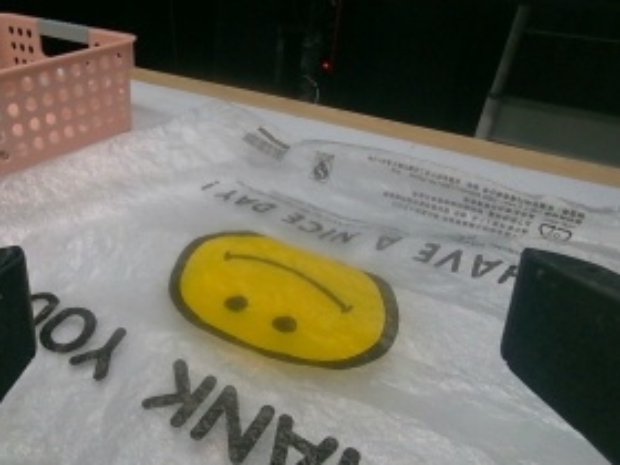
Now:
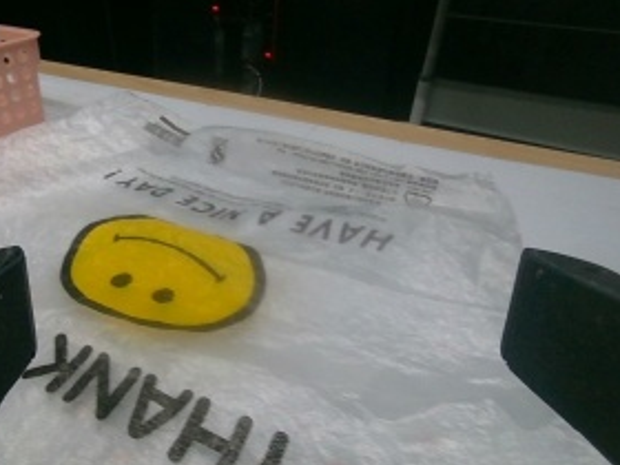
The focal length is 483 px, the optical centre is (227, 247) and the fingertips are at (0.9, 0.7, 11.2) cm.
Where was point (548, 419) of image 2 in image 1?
out of view
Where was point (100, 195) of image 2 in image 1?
[200, 208]
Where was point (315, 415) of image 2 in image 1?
out of view
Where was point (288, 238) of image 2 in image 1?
[411, 267]
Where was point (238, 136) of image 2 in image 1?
[345, 152]
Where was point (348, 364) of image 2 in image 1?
[510, 421]
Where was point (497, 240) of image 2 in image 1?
out of view
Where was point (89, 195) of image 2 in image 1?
[189, 207]
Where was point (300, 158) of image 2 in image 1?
[417, 180]
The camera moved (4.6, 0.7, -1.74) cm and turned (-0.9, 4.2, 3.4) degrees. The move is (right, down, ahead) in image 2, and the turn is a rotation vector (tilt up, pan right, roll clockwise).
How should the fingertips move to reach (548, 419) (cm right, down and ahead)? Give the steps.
Match in image 1: out of view, so can't triangulate
Depth ~ 17.9 cm
Right of the camera = (x - centre x) * depth / focal length = (548 - 227) * 17.9 / 483 = 11.9 cm
Down from the camera = (y - centre y) * depth / focal length = (419 - 247) * 17.9 / 483 = 6.4 cm
Offset = (right, down, depth) - fingertips = (11.9, 6.4, 17.9) - (0.9, 0.7, 11.2) = (11.0, 5.7, 6.7) cm
Would closing now pinch that exact spot? no
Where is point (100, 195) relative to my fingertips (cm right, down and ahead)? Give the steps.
Match in image 1: (200, 208)
Lens distortion: small
With the camera's turn undone = (200, 208) rotated by (0.9, -4.2, -3.4) degrees = (162, 203)
Shift in x = 162 - 100 = 62 px
Pixels from centre = 162 - 227 = -65 px
Depth = (focal length * move right - pixels from centre * move ahead) / shift = (483 * 4.6 - (-65) * (-1.74)) / 62 = (2221.8 - 113.1) / 62 = 2108.7 / 62 = 34.0 cm
Right of the camera = (x - centre x) * depth / focal length = (100 - 227) * 34.0 / 483 = -8.9 cm
Down from the camera = (y - centre y) * depth / focal length = (195 - 247) * 34.0 / 483 = -3.7 cm
Offset = (right, down, depth) - fingertips = (-8.9, -3.7, 34.0) - (0.9, 0.7, 11.2) = (-9.8, -4.4, 22.8) cm
Would closing now pinch that exact spot? no
